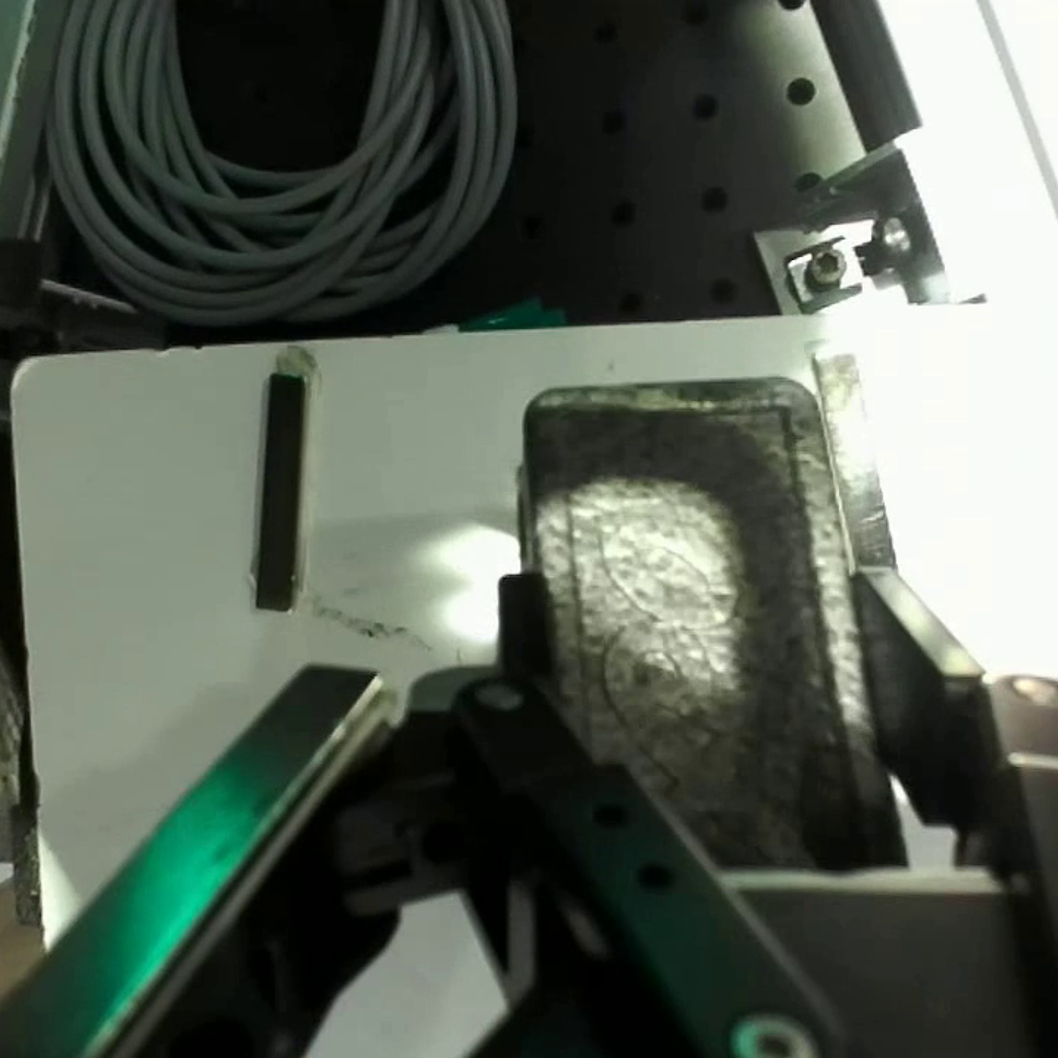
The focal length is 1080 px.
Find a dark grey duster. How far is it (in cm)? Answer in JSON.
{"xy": [695, 610], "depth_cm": 15.2}
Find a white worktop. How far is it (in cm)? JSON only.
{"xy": [162, 501], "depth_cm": 27.3}
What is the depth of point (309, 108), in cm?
31.0
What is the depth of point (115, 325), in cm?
30.7
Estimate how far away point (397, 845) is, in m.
0.11
